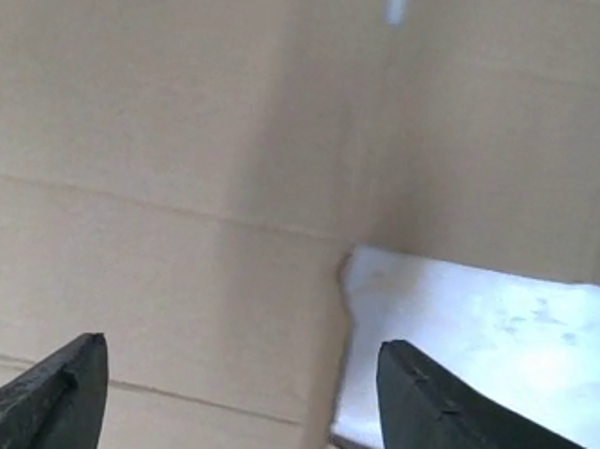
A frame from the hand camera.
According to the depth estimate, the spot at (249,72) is 19.8cm from the camera.
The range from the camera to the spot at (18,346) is 22.7cm.
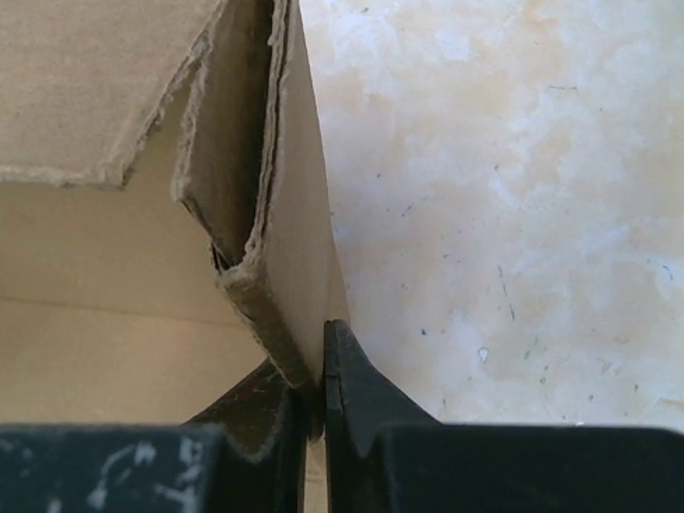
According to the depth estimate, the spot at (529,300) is 23.3cm from the camera.
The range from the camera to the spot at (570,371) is 22.4cm.
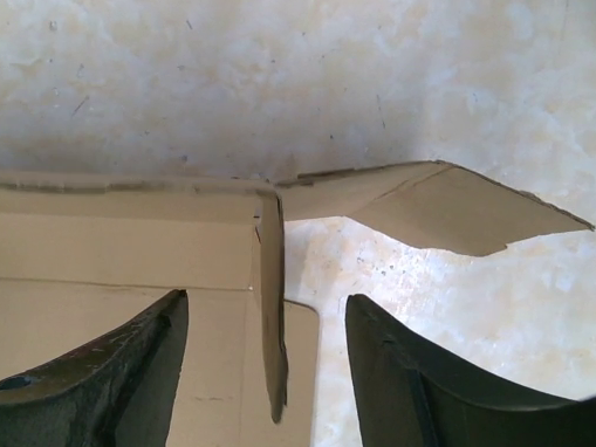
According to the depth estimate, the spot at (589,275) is 34.7cm from the camera.
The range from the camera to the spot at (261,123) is 34.1cm.
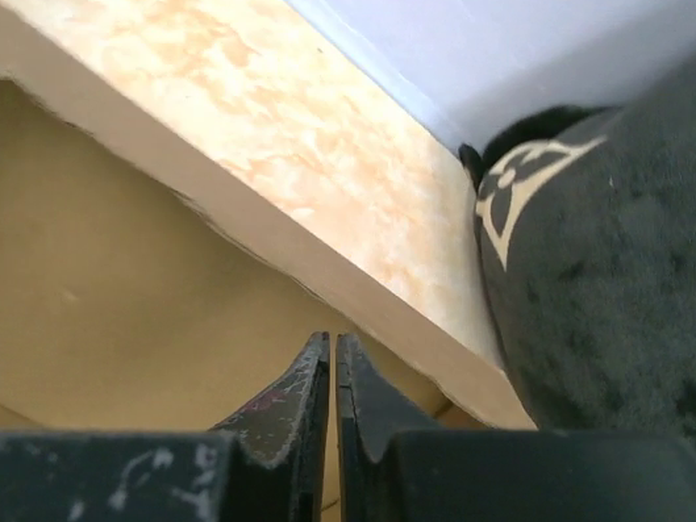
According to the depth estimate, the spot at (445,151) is 49.8cm from the camera.
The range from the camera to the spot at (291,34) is 43.9cm.
